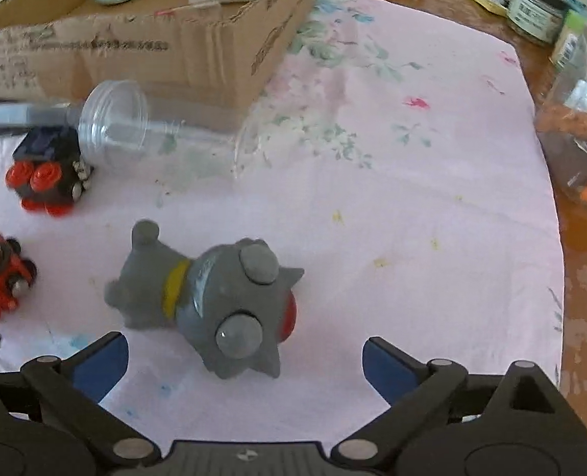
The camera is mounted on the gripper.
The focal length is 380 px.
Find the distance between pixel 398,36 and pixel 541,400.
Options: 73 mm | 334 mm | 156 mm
334 mm
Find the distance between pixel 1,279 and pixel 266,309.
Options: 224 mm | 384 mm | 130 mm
130 mm
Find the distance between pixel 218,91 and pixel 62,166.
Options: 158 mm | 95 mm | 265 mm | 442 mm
95 mm
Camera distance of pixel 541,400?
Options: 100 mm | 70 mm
70 mm
